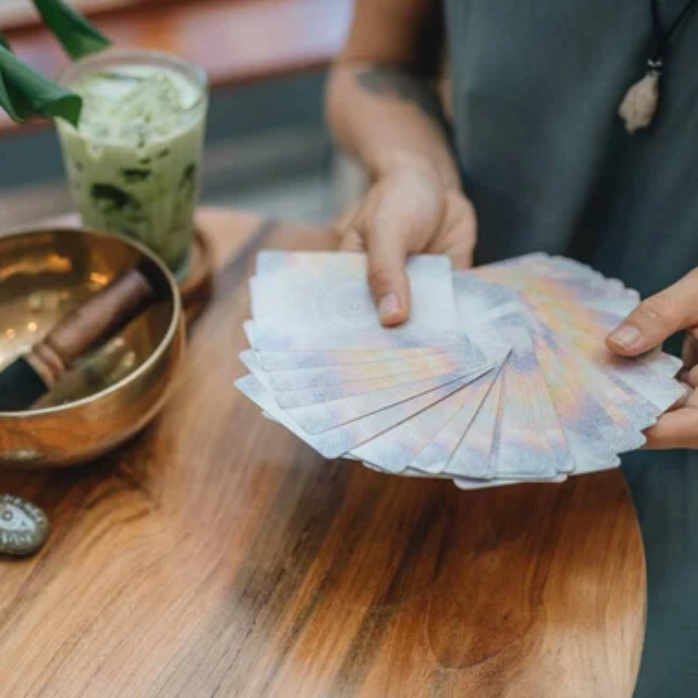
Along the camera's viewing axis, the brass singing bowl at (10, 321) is 75.8 centimetres out.
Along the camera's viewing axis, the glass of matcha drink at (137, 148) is 73.3 centimetres out.
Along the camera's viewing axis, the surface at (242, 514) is 67.4 centimetres out.
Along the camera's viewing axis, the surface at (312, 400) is 64.6 centimetres out.
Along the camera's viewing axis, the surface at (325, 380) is 65.3 centimetres out.
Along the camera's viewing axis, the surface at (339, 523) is 67.1 centimetres out.
